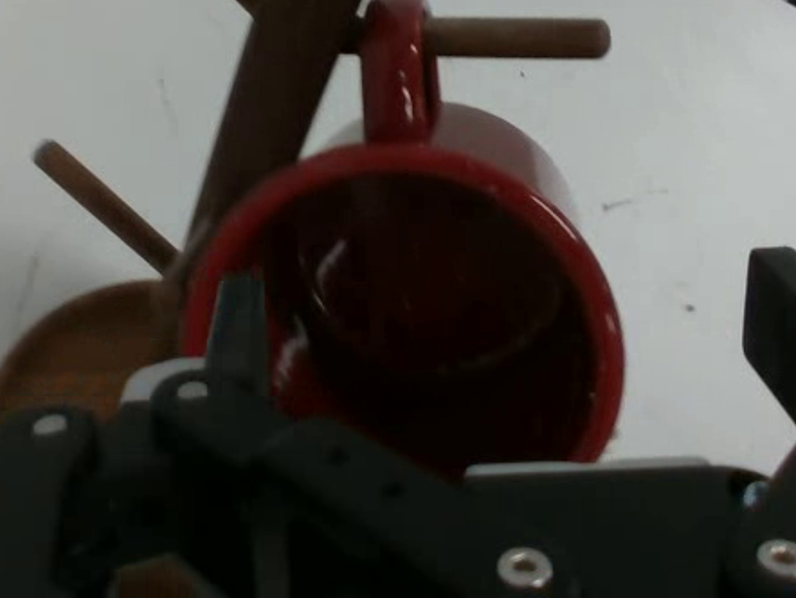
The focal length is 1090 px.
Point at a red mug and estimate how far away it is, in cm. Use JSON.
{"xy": [443, 317], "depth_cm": 30.1}
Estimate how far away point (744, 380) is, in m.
0.565
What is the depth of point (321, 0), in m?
0.252
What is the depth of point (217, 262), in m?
0.239
